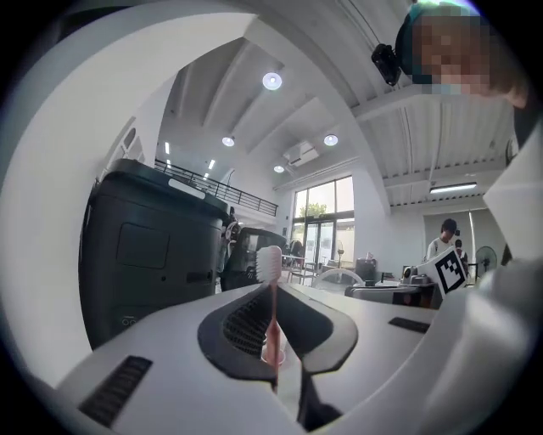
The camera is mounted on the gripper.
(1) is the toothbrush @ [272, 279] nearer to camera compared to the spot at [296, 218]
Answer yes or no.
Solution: Yes
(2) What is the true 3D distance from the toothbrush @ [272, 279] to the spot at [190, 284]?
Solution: Best guess: 48.1cm.
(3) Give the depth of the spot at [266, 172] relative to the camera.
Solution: Roughly 714.2cm from the viewpoint.
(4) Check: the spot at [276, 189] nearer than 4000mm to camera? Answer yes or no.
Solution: No
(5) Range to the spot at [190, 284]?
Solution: 41.0cm.
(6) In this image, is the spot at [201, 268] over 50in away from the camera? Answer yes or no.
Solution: No
